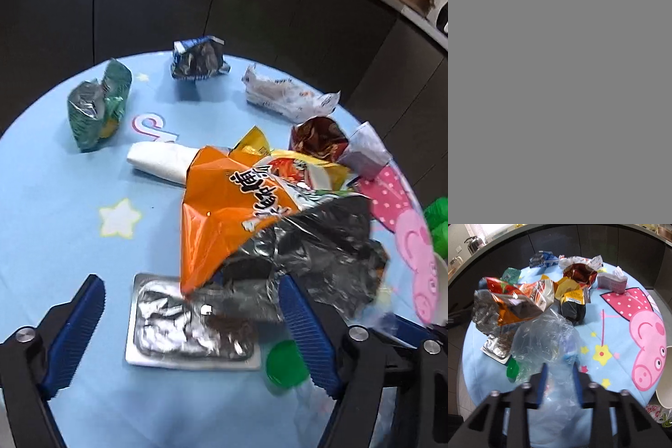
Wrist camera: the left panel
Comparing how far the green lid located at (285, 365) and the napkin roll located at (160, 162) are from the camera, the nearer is the green lid.
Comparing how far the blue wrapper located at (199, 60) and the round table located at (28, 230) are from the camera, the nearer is the round table.
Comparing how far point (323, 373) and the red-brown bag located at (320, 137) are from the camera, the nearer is point (323, 373).
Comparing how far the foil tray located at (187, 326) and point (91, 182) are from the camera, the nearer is the foil tray located at (187, 326).
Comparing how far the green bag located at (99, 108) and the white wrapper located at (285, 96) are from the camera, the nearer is the green bag.
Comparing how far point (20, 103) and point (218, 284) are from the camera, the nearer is point (218, 284).
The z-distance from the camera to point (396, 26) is 37 in.
